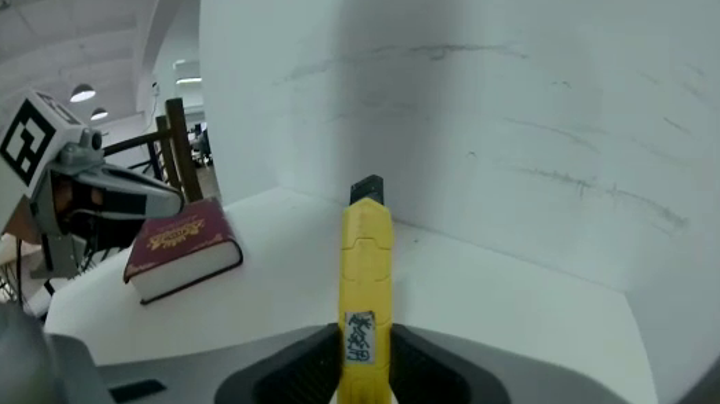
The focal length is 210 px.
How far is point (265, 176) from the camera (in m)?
0.613
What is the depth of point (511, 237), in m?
0.282
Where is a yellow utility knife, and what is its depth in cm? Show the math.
Position in the image: (359, 254)
Edges: (338, 325), (391, 323)
Span in the image = sqrt((391 - 338)^2 + (325 - 323)^2) = 53 px
True span ≈ 2.8 cm
Depth = focal length * true span / span in the image = 210 * 2.8 / 53 = 11.1 cm
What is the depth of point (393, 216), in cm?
39.4
